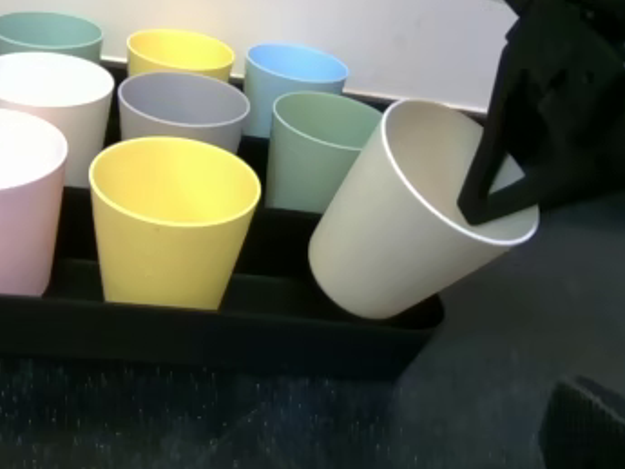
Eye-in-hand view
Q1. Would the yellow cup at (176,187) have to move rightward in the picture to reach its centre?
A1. Yes.

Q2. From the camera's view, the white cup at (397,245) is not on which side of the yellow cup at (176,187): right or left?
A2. Left.

